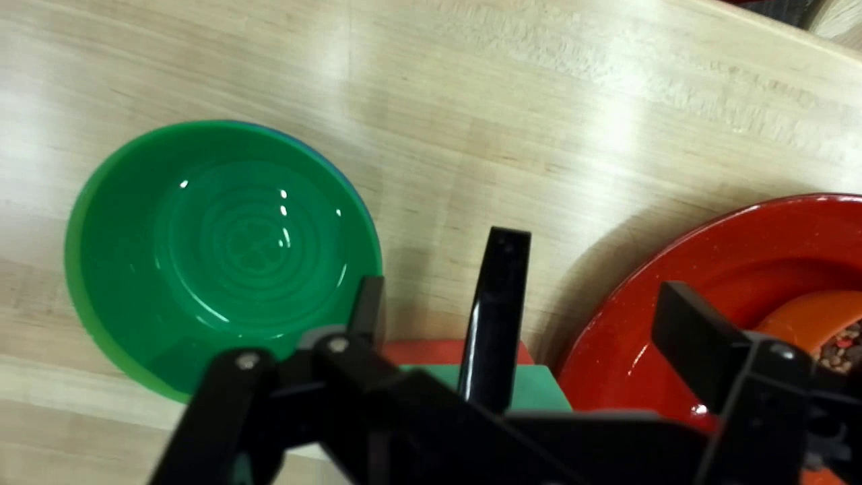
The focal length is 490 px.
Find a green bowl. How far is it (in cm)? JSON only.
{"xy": [221, 236], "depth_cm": 23.2}
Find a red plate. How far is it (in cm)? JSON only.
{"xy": [627, 317], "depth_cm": 25.0}
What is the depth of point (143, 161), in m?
0.192
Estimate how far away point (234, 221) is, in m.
0.231
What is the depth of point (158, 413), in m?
0.270
